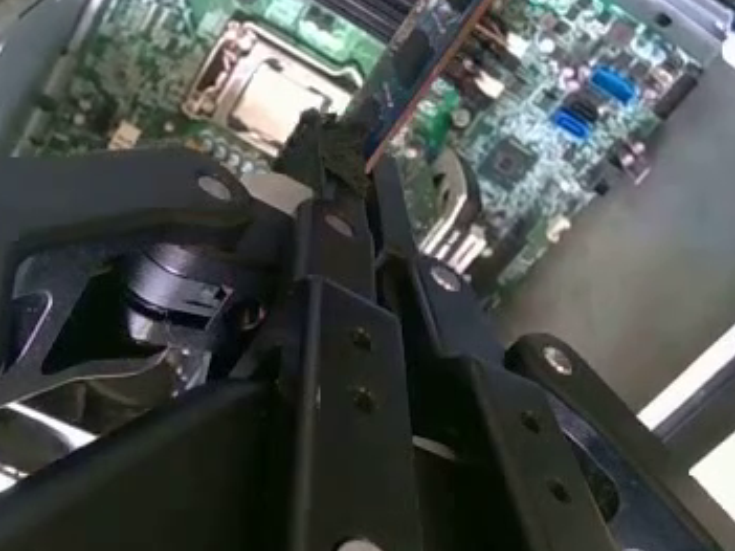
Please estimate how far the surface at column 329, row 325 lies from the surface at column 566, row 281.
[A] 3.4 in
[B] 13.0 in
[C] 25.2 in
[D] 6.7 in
[B] 13.0 in
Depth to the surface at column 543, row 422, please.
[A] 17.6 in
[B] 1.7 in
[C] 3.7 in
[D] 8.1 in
[C] 3.7 in
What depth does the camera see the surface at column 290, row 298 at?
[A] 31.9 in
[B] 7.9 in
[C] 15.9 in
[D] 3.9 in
[D] 3.9 in
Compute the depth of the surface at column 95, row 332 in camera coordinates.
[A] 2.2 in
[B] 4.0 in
[B] 4.0 in
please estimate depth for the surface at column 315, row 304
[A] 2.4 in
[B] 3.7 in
[B] 3.7 in
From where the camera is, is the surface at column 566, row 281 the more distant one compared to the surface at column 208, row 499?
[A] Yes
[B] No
[A] Yes
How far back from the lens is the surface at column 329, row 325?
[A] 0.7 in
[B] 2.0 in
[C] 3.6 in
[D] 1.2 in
[C] 3.6 in
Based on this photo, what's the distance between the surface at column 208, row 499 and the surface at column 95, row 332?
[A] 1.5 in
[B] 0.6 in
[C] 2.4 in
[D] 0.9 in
[A] 1.5 in
